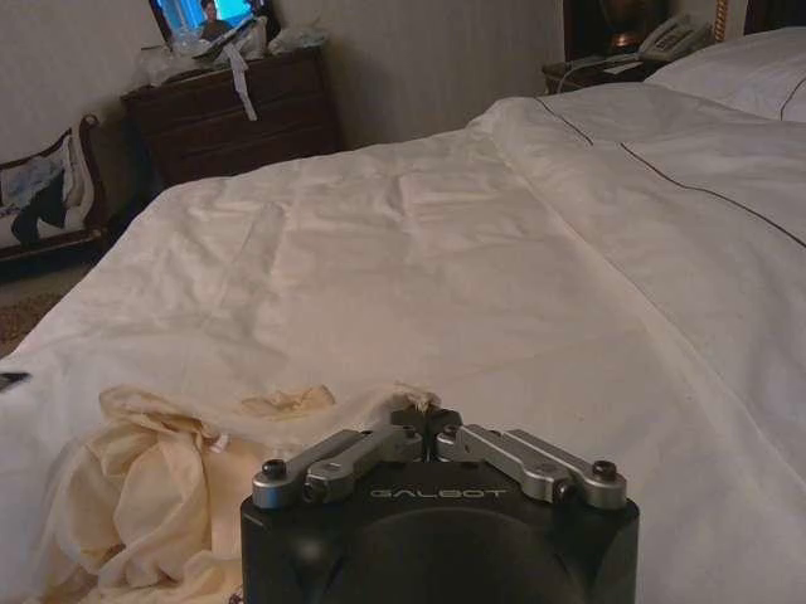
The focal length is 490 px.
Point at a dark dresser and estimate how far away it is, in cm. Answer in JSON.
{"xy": [199, 135], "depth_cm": 293.4}
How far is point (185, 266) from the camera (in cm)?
106.4
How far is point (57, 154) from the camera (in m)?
3.221
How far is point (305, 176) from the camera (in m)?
1.479
